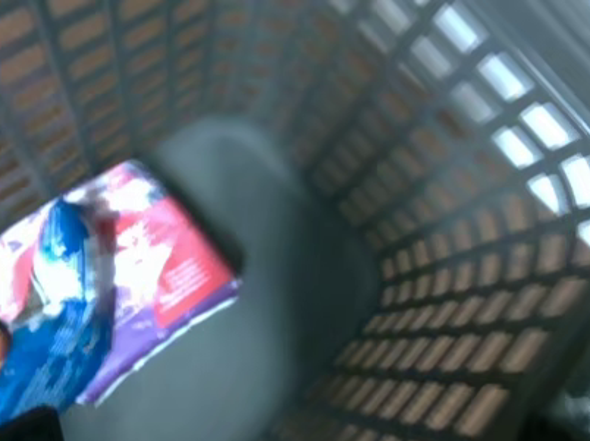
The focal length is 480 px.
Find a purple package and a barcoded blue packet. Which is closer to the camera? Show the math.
Purple package: pixel (176, 284), depth ≈ 32.7 cm
Barcoded blue packet: pixel (59, 346), depth ≈ 27.3 cm
Comparison: 27.3 < 32.7
Closer to the camera: barcoded blue packet
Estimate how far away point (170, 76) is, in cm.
32.5
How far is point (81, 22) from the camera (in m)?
0.231
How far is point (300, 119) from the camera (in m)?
0.366
